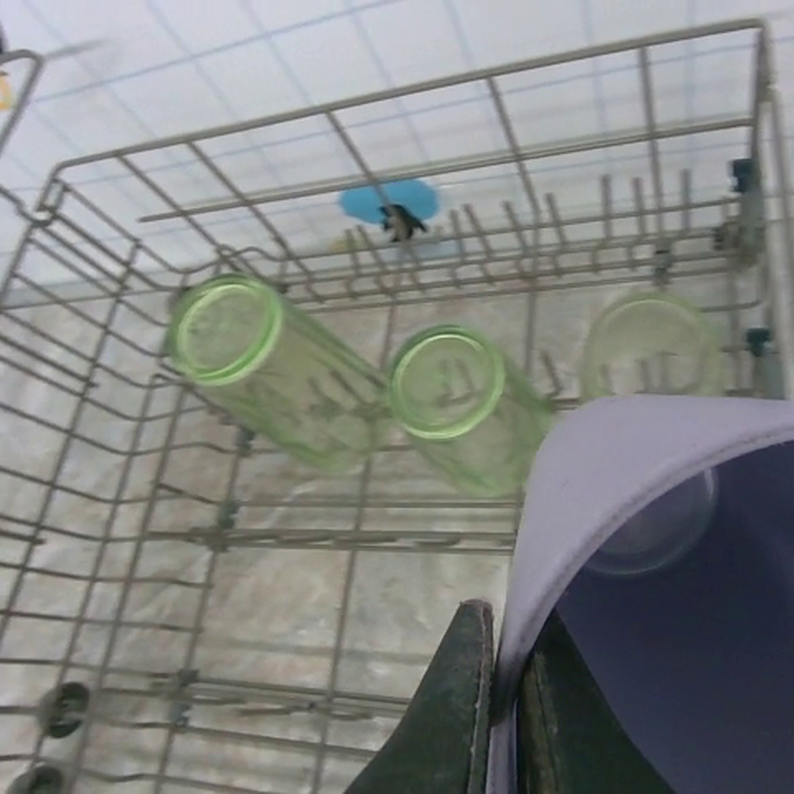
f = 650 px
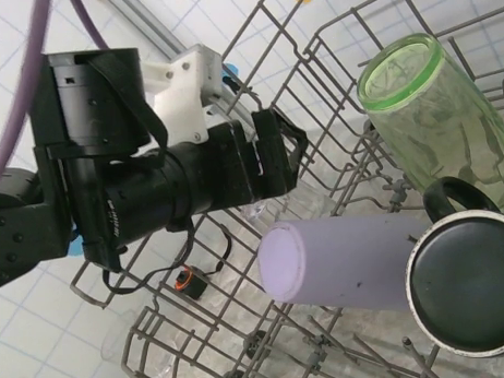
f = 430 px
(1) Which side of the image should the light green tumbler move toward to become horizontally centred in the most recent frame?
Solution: left
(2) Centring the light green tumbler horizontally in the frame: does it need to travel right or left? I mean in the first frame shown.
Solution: right
